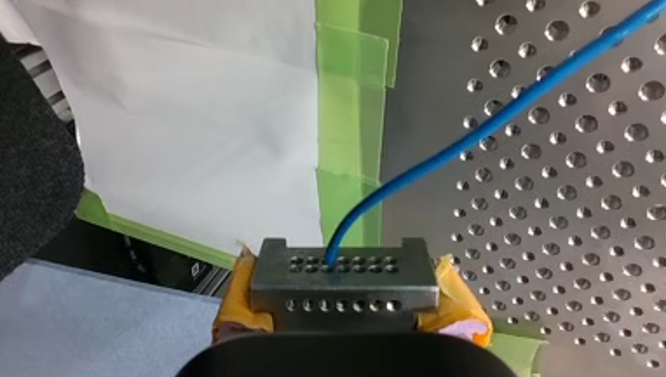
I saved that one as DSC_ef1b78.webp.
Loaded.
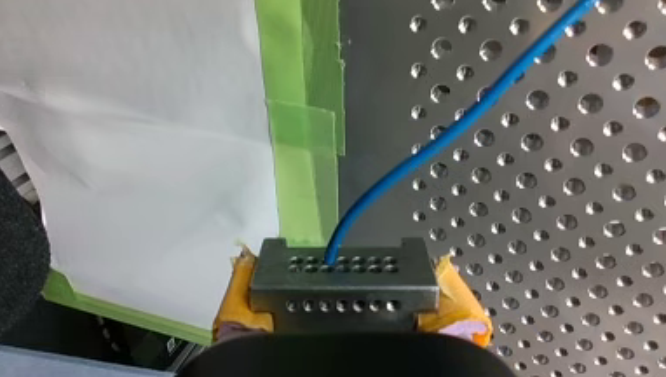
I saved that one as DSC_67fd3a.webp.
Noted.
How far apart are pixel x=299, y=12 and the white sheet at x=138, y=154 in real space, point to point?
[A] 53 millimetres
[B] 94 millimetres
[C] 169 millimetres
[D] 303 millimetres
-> [C] 169 millimetres
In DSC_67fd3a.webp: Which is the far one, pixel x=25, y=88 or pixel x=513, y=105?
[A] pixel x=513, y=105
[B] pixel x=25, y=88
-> [B] pixel x=25, y=88
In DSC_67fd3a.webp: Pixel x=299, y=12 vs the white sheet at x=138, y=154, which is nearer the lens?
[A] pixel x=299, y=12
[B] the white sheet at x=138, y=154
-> [A] pixel x=299, y=12
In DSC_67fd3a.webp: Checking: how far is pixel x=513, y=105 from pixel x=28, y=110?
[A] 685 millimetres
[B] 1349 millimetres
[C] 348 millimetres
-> [C] 348 millimetres
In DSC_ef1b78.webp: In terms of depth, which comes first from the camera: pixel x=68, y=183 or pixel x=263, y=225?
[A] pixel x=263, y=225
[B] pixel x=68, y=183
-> [A] pixel x=263, y=225
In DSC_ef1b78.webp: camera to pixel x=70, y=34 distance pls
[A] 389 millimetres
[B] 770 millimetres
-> [A] 389 millimetres
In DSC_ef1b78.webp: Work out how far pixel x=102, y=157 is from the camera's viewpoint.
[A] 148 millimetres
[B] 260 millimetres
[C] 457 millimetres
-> [C] 457 millimetres
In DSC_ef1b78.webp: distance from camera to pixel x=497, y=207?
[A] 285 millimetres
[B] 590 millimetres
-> [A] 285 millimetres
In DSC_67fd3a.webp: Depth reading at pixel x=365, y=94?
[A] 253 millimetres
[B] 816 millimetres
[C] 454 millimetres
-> [A] 253 millimetres
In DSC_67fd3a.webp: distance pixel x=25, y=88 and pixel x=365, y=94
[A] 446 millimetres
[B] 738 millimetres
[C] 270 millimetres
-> [C] 270 millimetres
